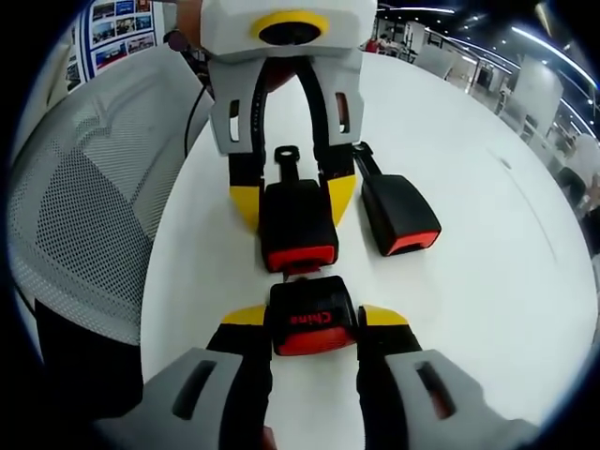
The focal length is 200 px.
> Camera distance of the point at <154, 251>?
Looking through the camera, the point at <154, 251> is about 5.8 inches away.
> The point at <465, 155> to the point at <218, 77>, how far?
In the real scene, the point at <465, 155> and the point at <218, 77> are separated by 14.7 inches, point to point.
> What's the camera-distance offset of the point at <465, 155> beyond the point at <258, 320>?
Relative to the camera, the point at <465, 155> is deeper than the point at <258, 320> by 6.4 inches.
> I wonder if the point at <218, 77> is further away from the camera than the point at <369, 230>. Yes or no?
no
